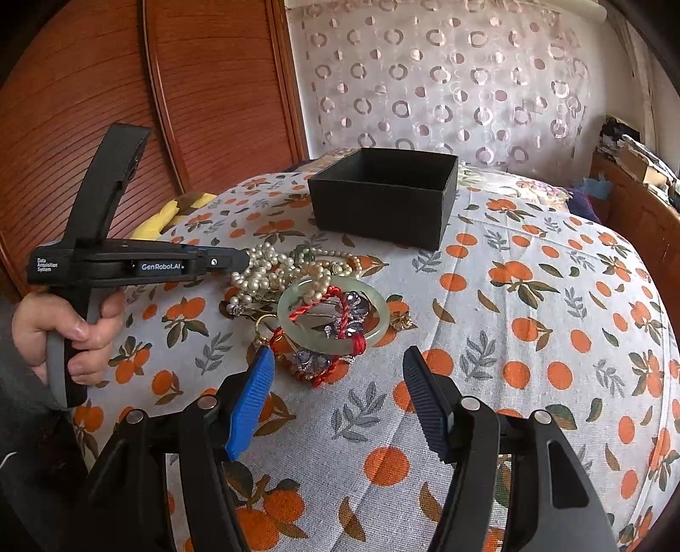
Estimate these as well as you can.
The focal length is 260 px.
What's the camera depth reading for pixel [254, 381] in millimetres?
89 millimeters
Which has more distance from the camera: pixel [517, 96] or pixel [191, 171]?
Pixel [517, 96]
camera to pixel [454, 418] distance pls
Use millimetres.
68 millimeters
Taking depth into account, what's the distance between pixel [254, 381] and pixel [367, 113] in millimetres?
2247 millimeters
